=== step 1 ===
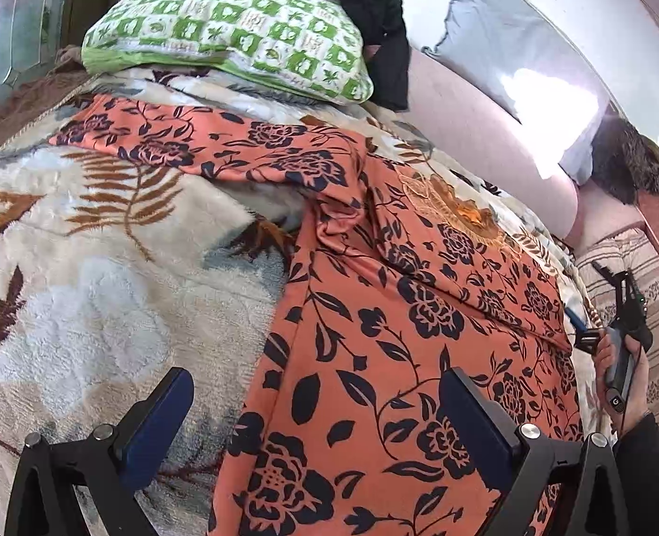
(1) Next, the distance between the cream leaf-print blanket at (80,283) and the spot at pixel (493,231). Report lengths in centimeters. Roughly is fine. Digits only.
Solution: 55
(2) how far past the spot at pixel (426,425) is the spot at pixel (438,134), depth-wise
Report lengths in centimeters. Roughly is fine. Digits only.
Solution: 36
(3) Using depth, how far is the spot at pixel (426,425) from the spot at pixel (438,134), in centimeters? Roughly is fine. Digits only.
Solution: 56
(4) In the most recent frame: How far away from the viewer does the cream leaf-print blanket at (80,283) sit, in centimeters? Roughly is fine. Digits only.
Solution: 13
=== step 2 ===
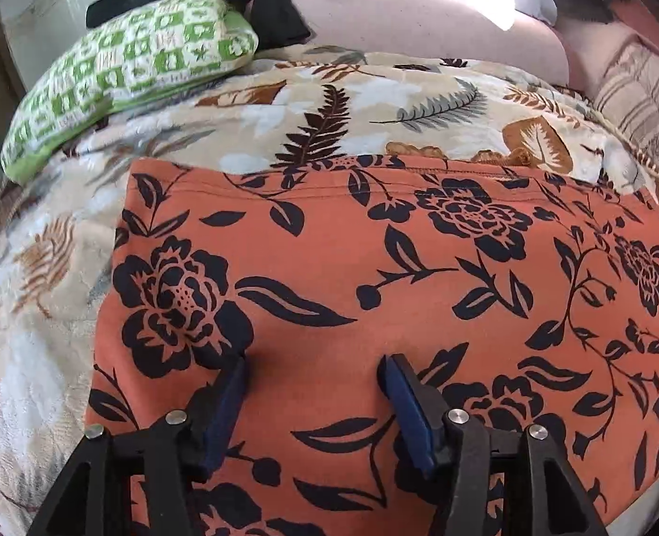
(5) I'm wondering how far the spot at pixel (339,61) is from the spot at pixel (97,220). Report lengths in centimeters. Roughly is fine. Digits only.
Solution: 43
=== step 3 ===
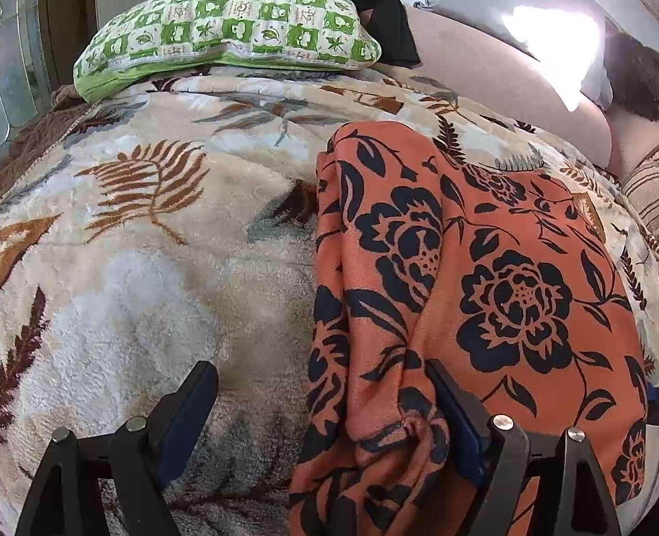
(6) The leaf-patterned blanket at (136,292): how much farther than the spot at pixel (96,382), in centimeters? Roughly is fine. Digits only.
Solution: 3
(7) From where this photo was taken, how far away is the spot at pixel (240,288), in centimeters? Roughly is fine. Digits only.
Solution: 14
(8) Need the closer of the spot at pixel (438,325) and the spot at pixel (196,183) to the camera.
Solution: spot at pixel (438,325)
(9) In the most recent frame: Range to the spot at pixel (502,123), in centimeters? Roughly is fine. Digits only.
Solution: 46
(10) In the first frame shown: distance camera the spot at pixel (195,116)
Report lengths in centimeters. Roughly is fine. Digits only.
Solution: 29
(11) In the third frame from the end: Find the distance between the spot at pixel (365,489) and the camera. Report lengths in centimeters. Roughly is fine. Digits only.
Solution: 14
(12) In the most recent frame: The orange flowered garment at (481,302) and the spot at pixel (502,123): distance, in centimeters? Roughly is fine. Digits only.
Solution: 53
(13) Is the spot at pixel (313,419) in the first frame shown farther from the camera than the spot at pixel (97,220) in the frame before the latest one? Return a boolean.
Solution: false
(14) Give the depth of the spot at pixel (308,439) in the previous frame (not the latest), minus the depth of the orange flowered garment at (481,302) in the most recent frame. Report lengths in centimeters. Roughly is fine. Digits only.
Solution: -4
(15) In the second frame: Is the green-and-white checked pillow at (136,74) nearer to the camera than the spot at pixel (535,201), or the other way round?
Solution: spot at pixel (535,201)
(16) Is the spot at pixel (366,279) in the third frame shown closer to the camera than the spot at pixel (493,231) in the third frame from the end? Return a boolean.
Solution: true
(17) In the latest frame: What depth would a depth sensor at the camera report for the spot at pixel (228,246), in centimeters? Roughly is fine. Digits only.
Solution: 16
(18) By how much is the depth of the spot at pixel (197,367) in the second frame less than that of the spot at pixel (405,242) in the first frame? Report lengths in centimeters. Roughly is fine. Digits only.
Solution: 19
